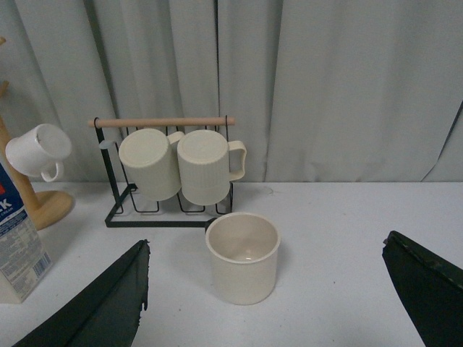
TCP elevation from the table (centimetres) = 26.3
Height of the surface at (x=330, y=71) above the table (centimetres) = 23.9
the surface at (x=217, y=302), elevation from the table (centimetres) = 0.0
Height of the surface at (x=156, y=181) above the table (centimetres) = 10.7
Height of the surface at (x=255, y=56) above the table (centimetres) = 26.3
